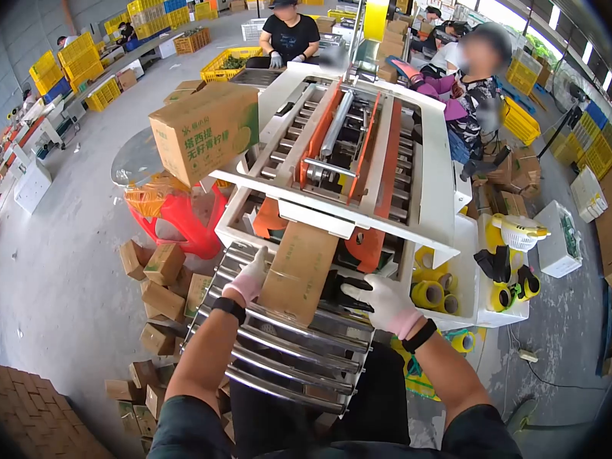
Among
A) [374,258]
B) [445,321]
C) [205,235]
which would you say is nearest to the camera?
[374,258]

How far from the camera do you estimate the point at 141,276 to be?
3.281ft

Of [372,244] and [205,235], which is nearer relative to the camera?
[372,244]

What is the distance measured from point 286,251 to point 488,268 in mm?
921

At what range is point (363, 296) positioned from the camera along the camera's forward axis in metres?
0.40

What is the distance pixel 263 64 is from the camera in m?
1.49

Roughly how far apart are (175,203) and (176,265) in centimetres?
31.6

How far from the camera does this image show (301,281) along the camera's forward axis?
405mm

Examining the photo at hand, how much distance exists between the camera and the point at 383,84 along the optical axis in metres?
0.61

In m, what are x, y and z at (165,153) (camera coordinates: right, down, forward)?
(-0.248, -0.133, 0.343)

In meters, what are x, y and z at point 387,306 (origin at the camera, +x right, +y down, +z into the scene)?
(0.137, 0.128, 0.361)

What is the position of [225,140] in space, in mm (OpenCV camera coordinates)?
(-141, -156, 375)

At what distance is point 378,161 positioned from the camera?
46.1 cm

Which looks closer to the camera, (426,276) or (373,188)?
(373,188)

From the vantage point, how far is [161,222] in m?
1.14

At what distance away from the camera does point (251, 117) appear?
0.40m

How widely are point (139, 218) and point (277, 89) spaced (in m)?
0.82

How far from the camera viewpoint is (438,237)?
0.38m

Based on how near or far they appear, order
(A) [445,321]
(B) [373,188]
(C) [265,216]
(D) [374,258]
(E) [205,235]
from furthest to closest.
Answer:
1. (E) [205,235]
2. (A) [445,321]
3. (C) [265,216]
4. (D) [374,258]
5. (B) [373,188]

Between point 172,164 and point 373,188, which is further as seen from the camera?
point 373,188

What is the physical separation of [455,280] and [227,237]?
1.02 metres

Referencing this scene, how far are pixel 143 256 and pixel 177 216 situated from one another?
0.45 metres

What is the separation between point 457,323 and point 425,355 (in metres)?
0.60
